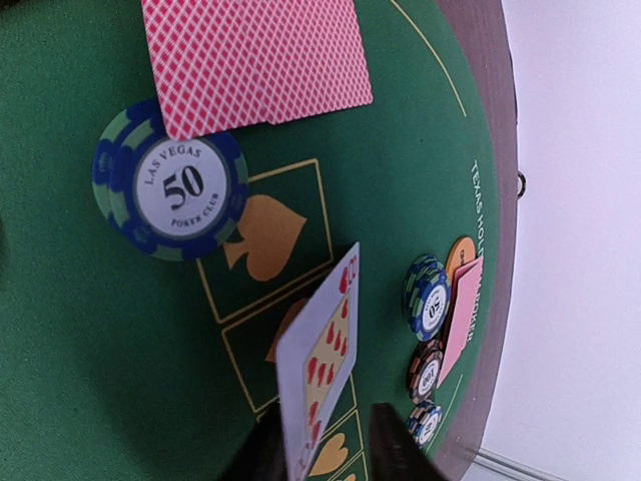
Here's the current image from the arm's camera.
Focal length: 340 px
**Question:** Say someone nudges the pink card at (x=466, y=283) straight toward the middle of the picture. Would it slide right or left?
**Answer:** Left.

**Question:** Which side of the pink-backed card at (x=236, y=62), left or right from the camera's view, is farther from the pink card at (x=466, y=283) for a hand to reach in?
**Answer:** Left.

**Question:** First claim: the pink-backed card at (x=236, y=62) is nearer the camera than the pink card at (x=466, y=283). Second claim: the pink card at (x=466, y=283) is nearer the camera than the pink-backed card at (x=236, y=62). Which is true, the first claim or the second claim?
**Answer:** The first claim.

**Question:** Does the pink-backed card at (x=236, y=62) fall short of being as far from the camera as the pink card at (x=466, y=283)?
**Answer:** Yes.

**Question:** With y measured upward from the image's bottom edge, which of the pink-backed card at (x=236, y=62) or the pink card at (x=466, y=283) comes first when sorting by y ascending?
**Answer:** The pink card.

